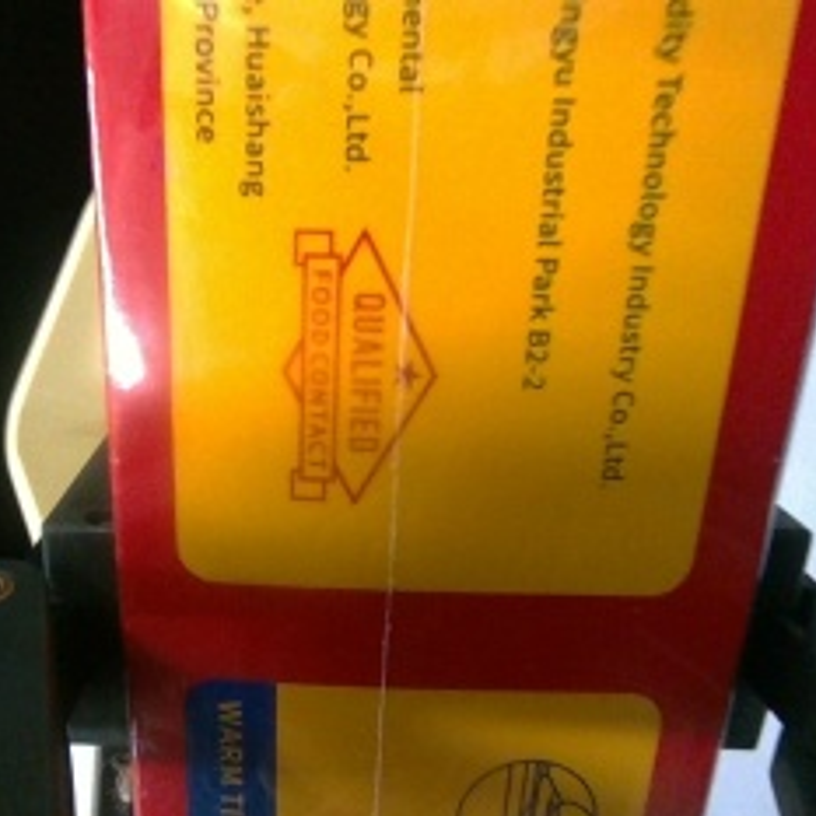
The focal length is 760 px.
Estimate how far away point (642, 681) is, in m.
0.072
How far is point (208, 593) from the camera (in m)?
0.070
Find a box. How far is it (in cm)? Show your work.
Position in the image: (464, 351)
Edges: (110, 420), (789, 420)
Span in pixels = 789 - 110 = 679 px
Real span: about 5.7 cm
Distance from the camera = focal length * real span / span in pixels = 760 * 5.7 / 679 = 6.4 cm
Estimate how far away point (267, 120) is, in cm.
5.6
